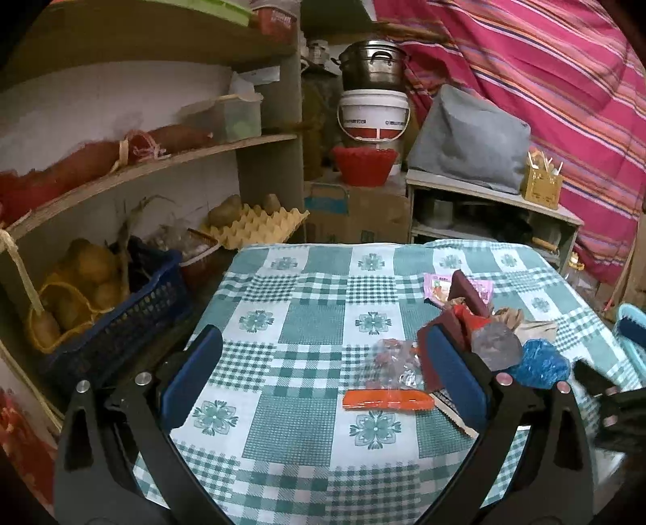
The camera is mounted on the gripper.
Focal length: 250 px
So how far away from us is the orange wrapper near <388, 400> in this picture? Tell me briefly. Roughly 7.6 in from the viewpoint.
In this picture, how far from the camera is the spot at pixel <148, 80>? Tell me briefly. Maybe 15.3 in.
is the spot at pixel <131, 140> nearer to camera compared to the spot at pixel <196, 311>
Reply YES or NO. YES
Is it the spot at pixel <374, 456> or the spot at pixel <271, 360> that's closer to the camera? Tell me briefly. The spot at pixel <374, 456>, by the look of it.
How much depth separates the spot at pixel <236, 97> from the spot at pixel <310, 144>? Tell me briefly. 16.4 in.
